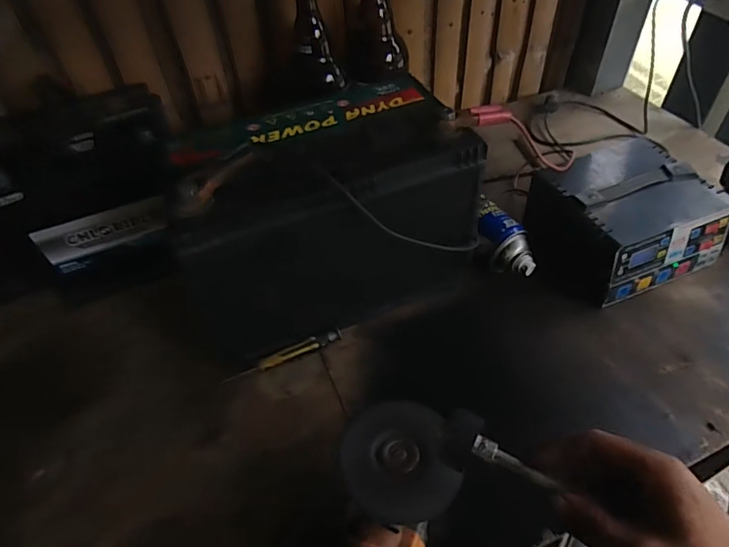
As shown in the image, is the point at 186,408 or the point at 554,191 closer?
the point at 186,408

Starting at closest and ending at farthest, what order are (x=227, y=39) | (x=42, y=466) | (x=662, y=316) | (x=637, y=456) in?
(x=637, y=456) < (x=42, y=466) < (x=662, y=316) < (x=227, y=39)

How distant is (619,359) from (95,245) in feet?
2.047

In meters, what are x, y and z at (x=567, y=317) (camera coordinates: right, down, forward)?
(0.238, 0.052, 0.555)

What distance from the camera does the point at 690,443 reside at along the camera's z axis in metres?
0.449

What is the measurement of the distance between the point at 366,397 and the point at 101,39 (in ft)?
1.810

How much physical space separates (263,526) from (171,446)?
12.3 centimetres

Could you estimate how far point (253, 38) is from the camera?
67.3 cm

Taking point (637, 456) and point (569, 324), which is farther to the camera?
point (569, 324)

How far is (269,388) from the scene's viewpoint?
1.695 feet

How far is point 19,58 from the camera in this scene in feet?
1.901

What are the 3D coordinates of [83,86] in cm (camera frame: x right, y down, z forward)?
(-36.4, -24.2, 61.4)

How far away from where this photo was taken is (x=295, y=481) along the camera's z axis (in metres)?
0.451

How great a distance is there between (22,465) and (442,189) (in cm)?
50.6

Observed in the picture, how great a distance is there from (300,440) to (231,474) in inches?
2.80

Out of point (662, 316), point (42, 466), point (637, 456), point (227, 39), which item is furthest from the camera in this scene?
point (227, 39)

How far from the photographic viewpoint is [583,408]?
49.6 centimetres

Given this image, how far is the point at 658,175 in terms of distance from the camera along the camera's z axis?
1.857 feet

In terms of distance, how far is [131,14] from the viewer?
599 millimetres

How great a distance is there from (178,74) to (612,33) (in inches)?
27.58

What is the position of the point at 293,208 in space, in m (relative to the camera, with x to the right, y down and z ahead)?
(-0.074, -0.067, 0.490)

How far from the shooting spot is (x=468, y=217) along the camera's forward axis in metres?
0.501

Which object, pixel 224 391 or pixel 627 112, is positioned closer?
pixel 224 391
